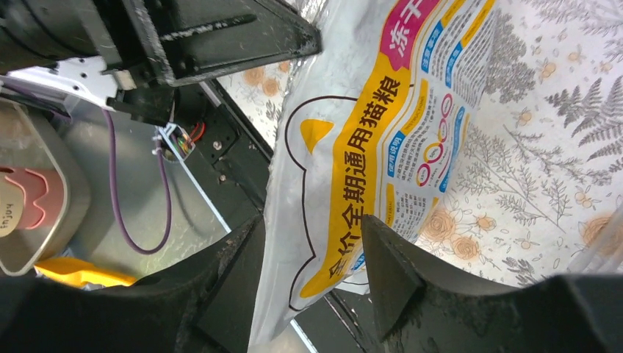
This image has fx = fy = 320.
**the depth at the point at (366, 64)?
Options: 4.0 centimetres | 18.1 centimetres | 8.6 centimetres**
18.1 centimetres

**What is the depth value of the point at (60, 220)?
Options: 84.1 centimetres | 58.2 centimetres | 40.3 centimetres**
58.2 centimetres

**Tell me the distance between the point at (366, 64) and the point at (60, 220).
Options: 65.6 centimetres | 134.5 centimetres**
65.6 centimetres

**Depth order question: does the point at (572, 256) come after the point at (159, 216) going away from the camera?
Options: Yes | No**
No

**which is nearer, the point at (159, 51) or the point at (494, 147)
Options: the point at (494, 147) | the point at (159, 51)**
the point at (159, 51)

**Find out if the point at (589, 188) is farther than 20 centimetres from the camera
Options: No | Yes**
Yes

